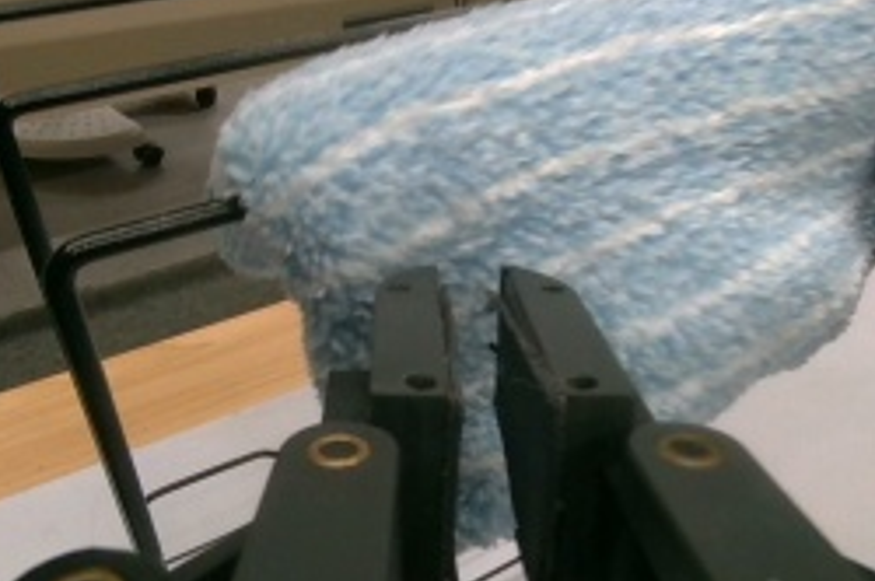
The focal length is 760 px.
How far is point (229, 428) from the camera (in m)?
0.422
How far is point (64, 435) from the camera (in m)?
0.431
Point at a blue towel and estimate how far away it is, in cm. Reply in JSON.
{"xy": [593, 162], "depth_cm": 13.5}
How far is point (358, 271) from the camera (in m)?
0.114
